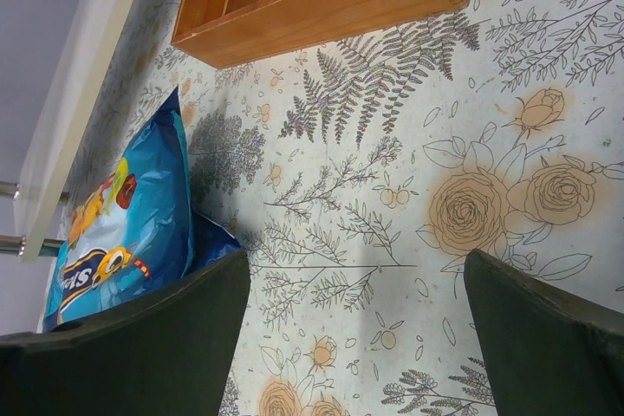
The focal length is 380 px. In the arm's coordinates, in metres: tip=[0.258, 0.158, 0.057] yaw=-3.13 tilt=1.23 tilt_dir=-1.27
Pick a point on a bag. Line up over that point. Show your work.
Bag: at (126, 253)
Spot straight below the gripper: (424, 268)
Gap right in the picture ≈ -0.198 m
Gap up in the picture ≈ 0.019 m
Picture right, in the arm's axes = (cos(yaw), sin(yaw)) = (cos(-3.13), sin(-3.13)) = (-1.000, -0.012)
Picture up, in the arm's axes = (-sin(yaw), cos(yaw)) = (0.012, -1.000)
Move = gap right × picture right + gap up × picture up = -0.198 × (-1.000, -0.012) + 0.019 × (0.012, -1.000) = (0.198, -0.017) m
Goal = tip + move = (0.258, 0.158) + (0.198, -0.017) = (0.456, 0.141) m
Distance to move = √(0.198² + (-0.017)²) = 0.199 m
Lined up to begin with (within 0.02 m)? 0.199 ≥ 0.02, so no
